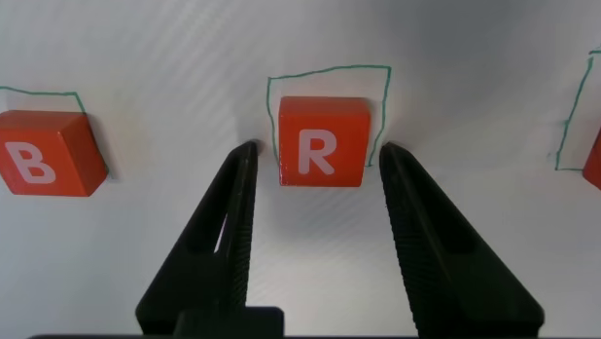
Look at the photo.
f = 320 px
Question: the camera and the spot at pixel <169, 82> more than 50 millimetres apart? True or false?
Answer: true

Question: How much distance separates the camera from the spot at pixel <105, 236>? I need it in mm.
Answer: about 149 millimetres

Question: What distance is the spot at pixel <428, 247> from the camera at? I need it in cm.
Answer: about 8.0 centimetres

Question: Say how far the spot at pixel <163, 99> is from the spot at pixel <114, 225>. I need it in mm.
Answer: about 72 millimetres

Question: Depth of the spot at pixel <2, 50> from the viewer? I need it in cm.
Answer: about 10.1 centimetres

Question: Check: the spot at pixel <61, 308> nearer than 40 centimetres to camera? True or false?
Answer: true

